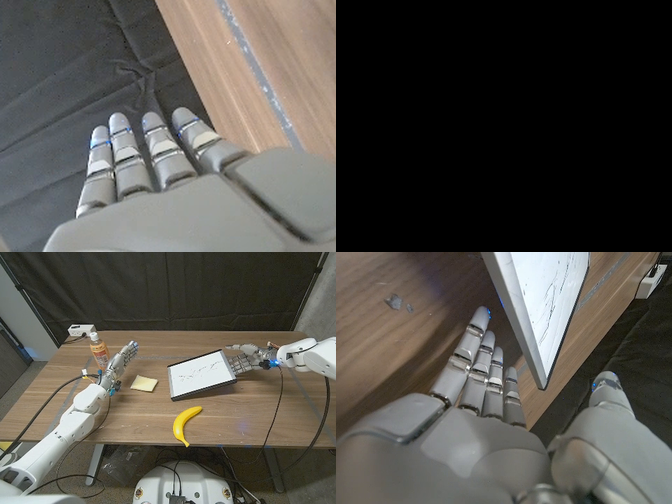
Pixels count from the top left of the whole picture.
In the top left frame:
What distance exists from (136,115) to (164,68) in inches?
3.90

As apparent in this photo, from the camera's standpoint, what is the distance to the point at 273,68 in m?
0.26

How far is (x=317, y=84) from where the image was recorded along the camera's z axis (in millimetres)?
215

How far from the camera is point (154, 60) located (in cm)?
56.6

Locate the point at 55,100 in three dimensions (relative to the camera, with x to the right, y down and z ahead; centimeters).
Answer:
(-23.5, -5.0, 56.3)

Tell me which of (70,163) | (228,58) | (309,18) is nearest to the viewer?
(309,18)

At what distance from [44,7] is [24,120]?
23.9 cm

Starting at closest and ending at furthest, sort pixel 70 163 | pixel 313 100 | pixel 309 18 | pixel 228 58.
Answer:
1. pixel 309 18
2. pixel 313 100
3. pixel 228 58
4. pixel 70 163

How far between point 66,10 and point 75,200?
371 mm

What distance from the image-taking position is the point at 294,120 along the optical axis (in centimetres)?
26.5

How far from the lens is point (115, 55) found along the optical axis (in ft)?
1.87

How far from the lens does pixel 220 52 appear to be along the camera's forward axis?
1.165ft

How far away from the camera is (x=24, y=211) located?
1.754 ft

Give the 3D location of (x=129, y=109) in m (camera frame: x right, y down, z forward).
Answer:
(-0.077, -0.030, 0.558)

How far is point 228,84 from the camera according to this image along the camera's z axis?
0.38 metres

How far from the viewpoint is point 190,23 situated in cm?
41.8

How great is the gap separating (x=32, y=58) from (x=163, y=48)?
0.917 ft

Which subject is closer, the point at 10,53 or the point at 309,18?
the point at 309,18

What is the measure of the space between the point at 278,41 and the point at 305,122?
0.06 metres

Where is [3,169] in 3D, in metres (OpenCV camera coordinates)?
(-0.347, 0.087, 0.545)

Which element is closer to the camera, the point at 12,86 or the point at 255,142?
the point at 255,142

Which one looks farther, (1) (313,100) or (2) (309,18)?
(1) (313,100)

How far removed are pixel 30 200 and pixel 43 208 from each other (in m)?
0.03
